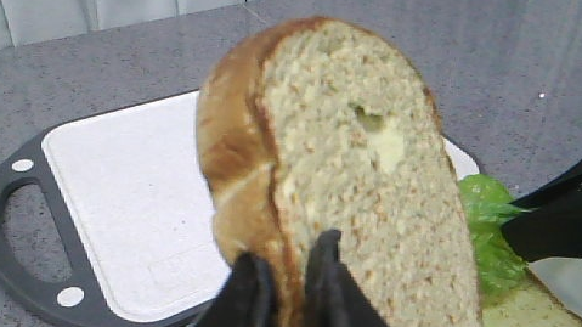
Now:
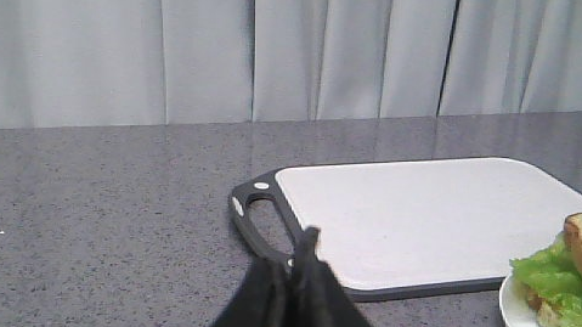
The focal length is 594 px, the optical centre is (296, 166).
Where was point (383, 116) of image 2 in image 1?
[183, 11]
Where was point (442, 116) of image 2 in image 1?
[252, 1]
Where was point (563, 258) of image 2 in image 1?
hidden
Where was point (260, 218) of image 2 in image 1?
[23, 219]
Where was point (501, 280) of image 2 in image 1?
hidden
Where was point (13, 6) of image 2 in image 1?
out of view
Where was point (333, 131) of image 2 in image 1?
[121, 46]
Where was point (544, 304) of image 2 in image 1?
hidden
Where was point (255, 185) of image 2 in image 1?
[14, 166]
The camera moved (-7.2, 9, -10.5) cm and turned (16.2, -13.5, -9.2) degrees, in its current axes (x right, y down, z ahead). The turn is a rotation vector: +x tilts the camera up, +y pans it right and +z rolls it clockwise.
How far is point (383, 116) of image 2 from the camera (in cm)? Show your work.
Same point in image 1: (183, 11)
Lens distortion: small
Without the rotation = (183, 11) rotated by (-16.2, 13.5, 9.2) degrees = (338, 179)
Shift in y = 179 - 116 = 63 px
Pixels from centre = 179 - 166 = 13 px
Depth = (focal length * move down - pixels from centre * move ahead) / shift = (594 * 9 - 13 * (-10.5)) / 63 = (5346 - (-136.5)) / 63 = 5482.5 / 63 = 87.0 cm
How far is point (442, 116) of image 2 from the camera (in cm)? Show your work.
Same point in image 1: (252, 1)
Lens distortion: small
Without the rotation = (252, 1) rotated by (-16.2, 13.5, 9.2) degrees = (405, 178)
Shift in y = 178 - 116 = 62 px
Pixels from centre = 178 - 166 = 12 px
Depth = (focal length * move down - pixels from centre * move ahead) / shift = (594 * 9 - 12 * (-10.5)) / 62 = (5346 - (-126)) / 62 = 5472 / 62 = 88.3 cm
